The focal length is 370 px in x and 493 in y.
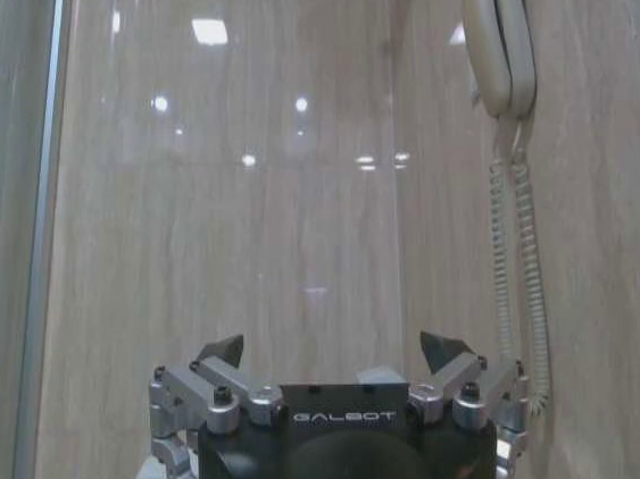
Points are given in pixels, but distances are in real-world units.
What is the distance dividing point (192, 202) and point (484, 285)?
85.3 centimetres

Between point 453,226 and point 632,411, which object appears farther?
point 453,226

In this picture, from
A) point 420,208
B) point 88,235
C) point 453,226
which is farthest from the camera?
point 88,235

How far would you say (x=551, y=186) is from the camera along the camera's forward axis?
1.520ft

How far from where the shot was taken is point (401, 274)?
1121 mm

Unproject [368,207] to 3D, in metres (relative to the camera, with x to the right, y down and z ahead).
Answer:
(0.154, -0.078, 1.169)

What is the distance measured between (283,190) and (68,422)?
2.606 feet

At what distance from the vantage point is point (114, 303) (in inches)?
42.74

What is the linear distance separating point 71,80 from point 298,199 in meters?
0.776

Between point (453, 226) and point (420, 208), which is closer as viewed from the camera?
point (453, 226)

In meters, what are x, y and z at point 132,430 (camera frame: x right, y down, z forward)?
(-0.535, 0.409, 1.043)

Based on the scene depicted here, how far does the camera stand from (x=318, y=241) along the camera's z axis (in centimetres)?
114.6

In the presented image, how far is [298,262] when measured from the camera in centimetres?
113.4

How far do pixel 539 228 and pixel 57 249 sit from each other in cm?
124.9

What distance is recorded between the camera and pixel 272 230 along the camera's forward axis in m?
1.139

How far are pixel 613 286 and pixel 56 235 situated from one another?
4.348 feet

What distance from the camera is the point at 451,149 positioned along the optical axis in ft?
2.545

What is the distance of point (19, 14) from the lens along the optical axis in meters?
1.116

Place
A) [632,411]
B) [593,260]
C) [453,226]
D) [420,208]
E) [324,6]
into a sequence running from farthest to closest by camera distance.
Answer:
[324,6] > [420,208] > [453,226] > [593,260] > [632,411]

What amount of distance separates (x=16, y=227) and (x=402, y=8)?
1206mm

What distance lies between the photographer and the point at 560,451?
45.6 centimetres

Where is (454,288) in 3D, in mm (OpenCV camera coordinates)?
(280, 77, 769)

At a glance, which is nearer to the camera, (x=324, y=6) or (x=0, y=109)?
(x=0, y=109)
